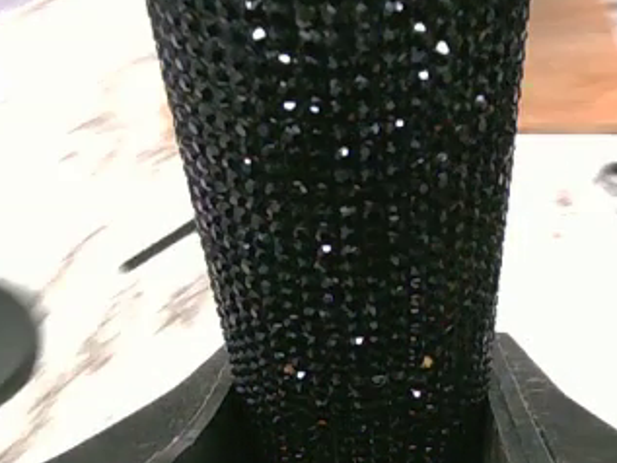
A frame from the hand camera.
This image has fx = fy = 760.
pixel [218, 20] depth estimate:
6.6 cm
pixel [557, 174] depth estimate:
64.4 cm
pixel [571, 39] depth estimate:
73.7 cm
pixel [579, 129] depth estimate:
67.2 cm
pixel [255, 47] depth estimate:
6.6 cm
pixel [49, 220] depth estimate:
59.9 cm
